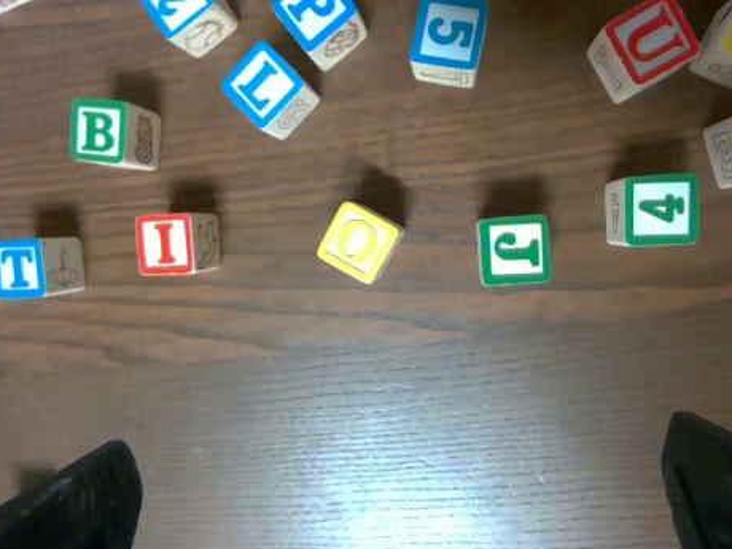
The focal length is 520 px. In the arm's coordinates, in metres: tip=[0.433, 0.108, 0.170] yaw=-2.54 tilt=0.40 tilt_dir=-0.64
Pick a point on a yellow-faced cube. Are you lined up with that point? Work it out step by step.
Yellow-faced cube: at (363, 236)
Spot straight below the gripper: (433, 333)
Gap right in the image ~ -0.031 m
Gap up in the image ~ 0.049 m
Image right, in the arm's axes = (cos(yaw), sin(yaw)) = (cos(-2.54), sin(-2.54)) = (-0.824, -0.566)
Image up, in the arm's axes = (-sin(yaw), cos(yaw)) = (0.566, -0.824)
Move = gap right * image right + gap up * image up = -0.031 * (-0.824, -0.566) + 0.049 * (0.566, -0.824) = (0.053, -0.023) m
Target = tip + move = (0.433, 0.108) + (0.053, -0.023) = (0.486, 0.085) m
Length of the move = sqrt(0.053**2 + (-0.023)**2) = 0.058 m
Lined up (within 0.02 m)? 0.058 >= 0.02, so no
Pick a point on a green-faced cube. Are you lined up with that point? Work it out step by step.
Green-faced cube: at (653, 212)
Spot straight below the gripper: (433, 333)
Gap right in the image ~ 0.095 m
Gap up in the image ~ 0.059 m
Image right, in the arm's axes = (cos(yaw), sin(yaw)) = (cos(-2.54), sin(-2.54)) = (-0.824, -0.566)
Image up, in the arm's axes = (-sin(yaw), cos(yaw)) = (0.566, -0.824)
Move = gap right * image right + gap up * image up = 0.095 * (-0.824, -0.566) + 0.059 * (0.566, -0.824) = (-0.045, -0.102) m
Target = tip + move = (0.433, 0.108) + (-0.045, -0.102) = (0.388, 0.006) m
Length of the move = sqrt((-0.045)**2 + (-0.102)**2) = 0.111 m
Lined up (within 0.02 m)? 0.111 >= 0.02, so no
